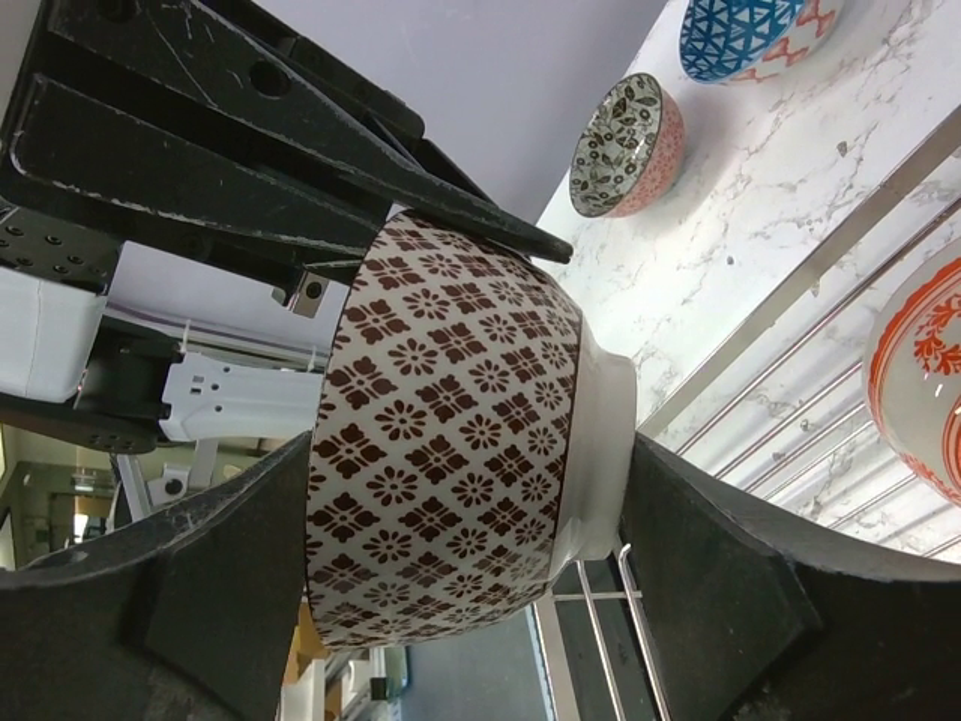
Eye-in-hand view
Under 90 millimetres from my fingertips to the brown-and-white patterned bowl at pixel (475, 431)?
A) Yes
B) No
A) Yes
Estimate depth: the dish rack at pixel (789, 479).
A) 515 millimetres
B) 790 millimetres
C) 336 millimetres
D) 219 millimetres
C) 336 millimetres
Relative to the gripper, is the dish rack on the left?
A) No
B) Yes
A) No
